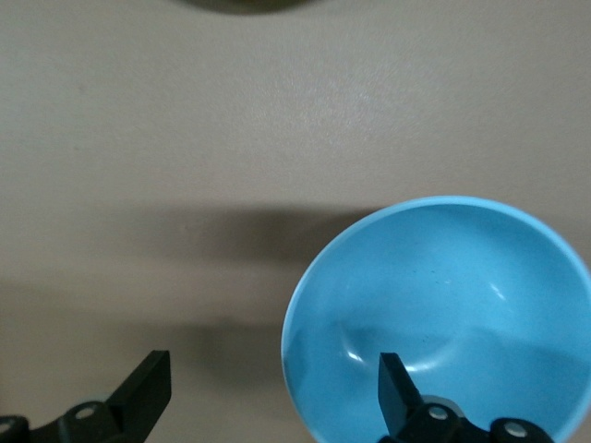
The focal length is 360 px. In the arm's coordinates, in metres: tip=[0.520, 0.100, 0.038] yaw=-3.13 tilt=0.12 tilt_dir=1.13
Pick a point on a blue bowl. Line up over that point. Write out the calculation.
Blue bowl: at (460, 285)
Spot straight below the gripper: (284, 318)
Offset right in the image ≈ 0.093 m
Offset up in the image ≈ 0.025 m
Image right, in the arm's axes = (cos(yaw), sin(yaw)) = (cos(-3.13), sin(-3.13)) = (-1.000, -0.012)
Image up, in the arm's axes = (-sin(yaw), cos(yaw)) = (0.012, -1.000)
Move = offset right × image right + offset up × image up = 0.093 × (-1.000, -0.012) + 0.025 × (0.012, -1.000) = (-0.093, -0.026) m
Target = tip + move = (0.520, 0.100) + (-0.093, -0.026) = (0.427, 0.074) m
Length of the move = √((-0.093)² + (-0.026)²) = 0.097 m
Lined up before the move (within 0.02 m)? 0.097 ≥ 0.02, so no
